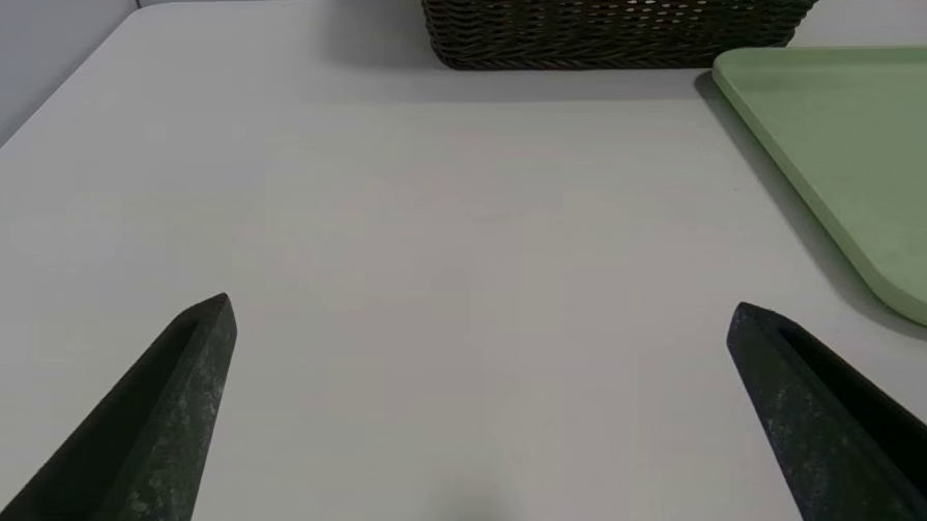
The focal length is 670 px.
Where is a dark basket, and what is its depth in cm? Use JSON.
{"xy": [520, 12], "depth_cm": 41.3}
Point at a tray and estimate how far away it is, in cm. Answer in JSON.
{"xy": [925, 139], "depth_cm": 35.9}
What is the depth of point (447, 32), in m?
0.427
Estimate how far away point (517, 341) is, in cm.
25.5
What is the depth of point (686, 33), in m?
0.426
